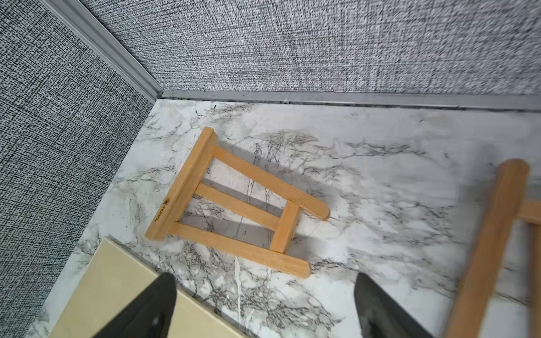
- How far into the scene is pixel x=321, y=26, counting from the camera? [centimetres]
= 28.7
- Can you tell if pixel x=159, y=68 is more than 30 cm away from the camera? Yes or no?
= yes
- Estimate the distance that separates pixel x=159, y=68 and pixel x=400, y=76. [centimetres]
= 49.3
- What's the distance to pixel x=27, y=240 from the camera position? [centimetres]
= 38.7
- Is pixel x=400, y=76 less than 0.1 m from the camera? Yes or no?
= no
